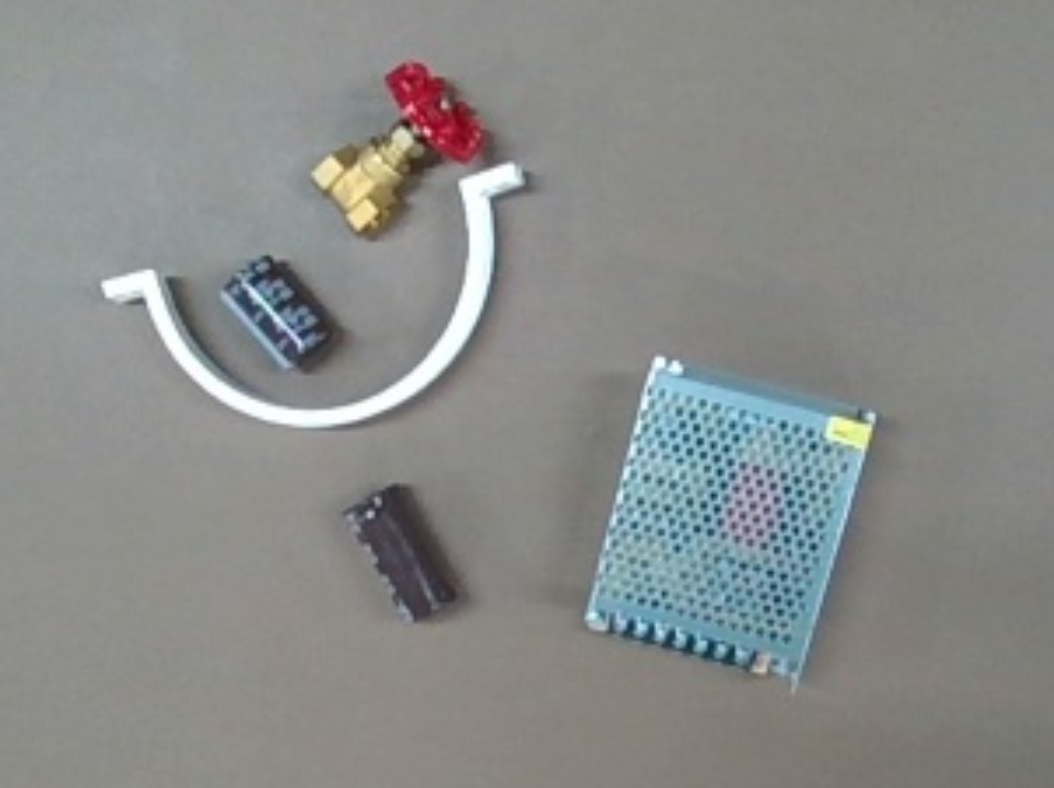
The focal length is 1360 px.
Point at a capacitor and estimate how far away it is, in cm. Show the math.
Location: (278, 313)
Opposite edges: (243, 267), (317, 356)
Apparent size = √((317 - 243)² + (356 - 267)²) = 116 px
Real size ≈ 5.2 cm
Distance from the camera = focal length × real size / apparent size = 1360 × 5.2 / 116 = 61.0 cm
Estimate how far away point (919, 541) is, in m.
0.630
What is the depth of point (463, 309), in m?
0.613
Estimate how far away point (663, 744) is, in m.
0.653
